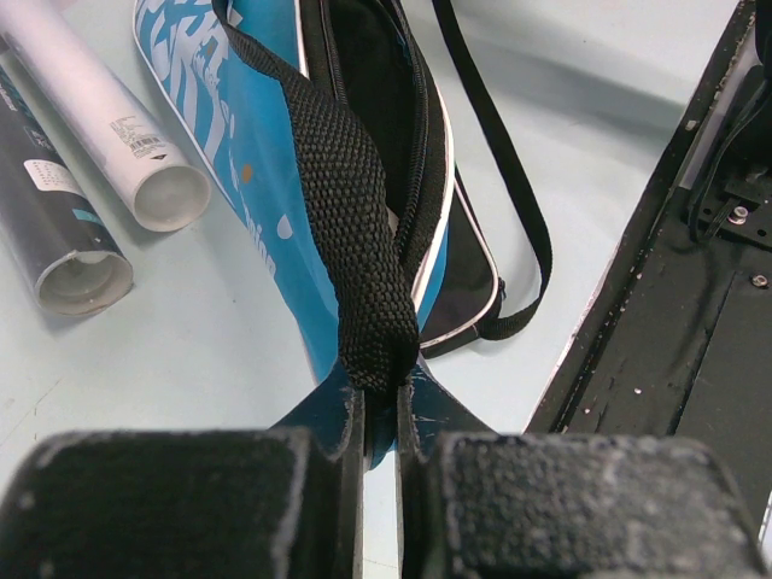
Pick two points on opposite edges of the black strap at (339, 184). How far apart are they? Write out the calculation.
True size ~ 1.9 cm
Endpoints: (305, 197), (383, 168)
Size in pixels = sqrt((383 - 305)**2 + (197 - 168)**2) = 83 px
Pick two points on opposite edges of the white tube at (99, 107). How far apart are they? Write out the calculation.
True size ~ 6.1 cm
Endpoints: (74, 131), (124, 86)
Size in pixels = sqrt((124 - 74)**2 + (131 - 86)**2) = 67 px
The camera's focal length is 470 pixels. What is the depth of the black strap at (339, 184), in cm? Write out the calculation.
Depth = focal length * true size / size in pixels = 470 * 1.9 / 83 = 10.8 cm
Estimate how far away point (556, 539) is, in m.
0.030
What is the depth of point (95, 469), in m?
0.033
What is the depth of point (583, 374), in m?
0.327
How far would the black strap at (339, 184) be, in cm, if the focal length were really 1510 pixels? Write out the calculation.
Depth = focal length * true size / size in pixels = 1510 * 1.9 / 83 = 34.6 cm
